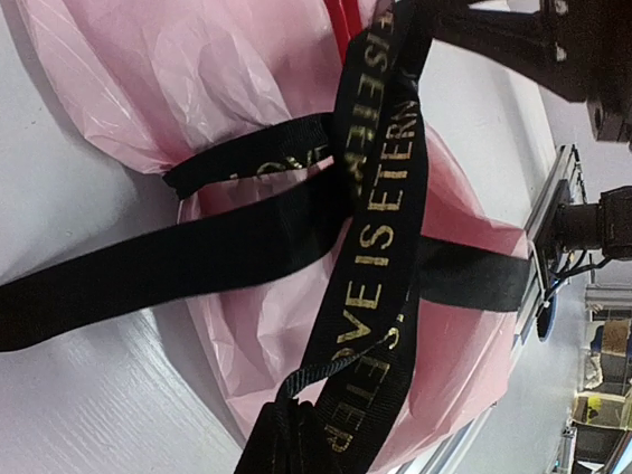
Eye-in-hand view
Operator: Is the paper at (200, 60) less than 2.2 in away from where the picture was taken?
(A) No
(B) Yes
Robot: A
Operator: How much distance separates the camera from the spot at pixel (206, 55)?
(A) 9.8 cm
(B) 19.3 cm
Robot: A
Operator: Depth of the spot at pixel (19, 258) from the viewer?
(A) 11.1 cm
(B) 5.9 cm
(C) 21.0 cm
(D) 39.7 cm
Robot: A
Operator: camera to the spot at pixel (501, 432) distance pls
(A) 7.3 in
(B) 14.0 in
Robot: B
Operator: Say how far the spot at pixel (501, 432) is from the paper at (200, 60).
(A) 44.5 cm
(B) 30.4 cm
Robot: A
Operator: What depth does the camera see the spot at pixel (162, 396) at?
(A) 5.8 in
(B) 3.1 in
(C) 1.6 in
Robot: A
